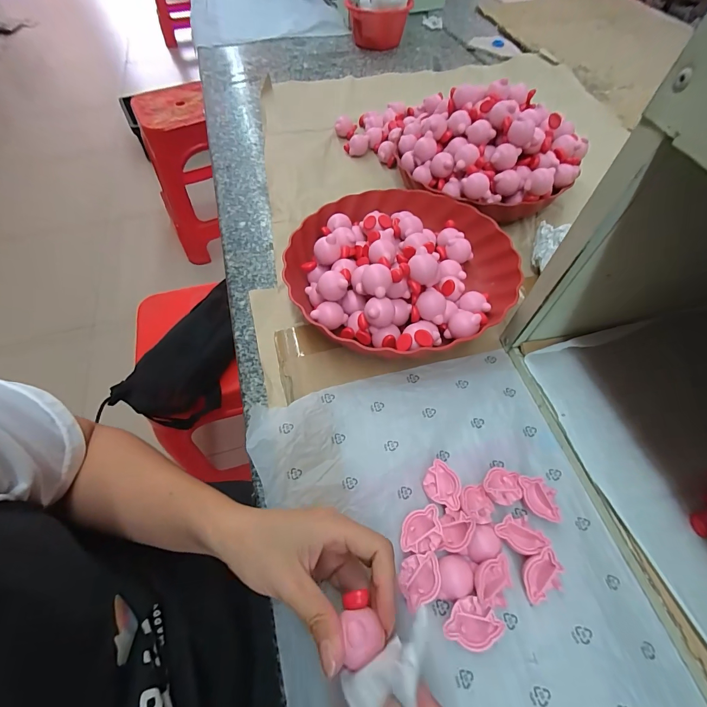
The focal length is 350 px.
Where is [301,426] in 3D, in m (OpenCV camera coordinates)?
(-0.045, 0.063, 0.297)

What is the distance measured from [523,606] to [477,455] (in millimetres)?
106

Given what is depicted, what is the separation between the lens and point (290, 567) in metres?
0.210

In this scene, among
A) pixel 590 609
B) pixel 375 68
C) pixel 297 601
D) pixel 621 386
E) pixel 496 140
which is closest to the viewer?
pixel 297 601

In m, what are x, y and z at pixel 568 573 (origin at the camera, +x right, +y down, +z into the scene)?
(0.154, 0.158, 0.250)

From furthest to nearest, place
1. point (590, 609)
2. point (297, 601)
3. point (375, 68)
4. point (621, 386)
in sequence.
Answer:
point (375, 68) → point (621, 386) → point (590, 609) → point (297, 601)

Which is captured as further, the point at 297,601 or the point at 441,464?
the point at 441,464

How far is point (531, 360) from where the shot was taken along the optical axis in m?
0.331

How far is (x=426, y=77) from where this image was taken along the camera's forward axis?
0.781m

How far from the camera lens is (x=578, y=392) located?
317 millimetres

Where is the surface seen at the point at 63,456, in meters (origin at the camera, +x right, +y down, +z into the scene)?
(-0.222, 0.079, 0.267)

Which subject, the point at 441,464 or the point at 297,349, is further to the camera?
the point at 297,349

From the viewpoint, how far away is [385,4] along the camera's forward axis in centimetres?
79.4

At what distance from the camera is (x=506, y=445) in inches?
12.04

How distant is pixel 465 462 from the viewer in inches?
11.65

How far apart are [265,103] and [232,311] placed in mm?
508

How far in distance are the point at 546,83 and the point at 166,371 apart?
3.224 feet

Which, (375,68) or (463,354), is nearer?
(463,354)

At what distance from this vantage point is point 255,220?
48.2 cm

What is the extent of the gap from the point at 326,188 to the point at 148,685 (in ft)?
1.776

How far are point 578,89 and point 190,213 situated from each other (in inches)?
54.69

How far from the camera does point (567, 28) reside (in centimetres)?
102.8

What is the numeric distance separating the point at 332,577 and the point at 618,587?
20.2 cm
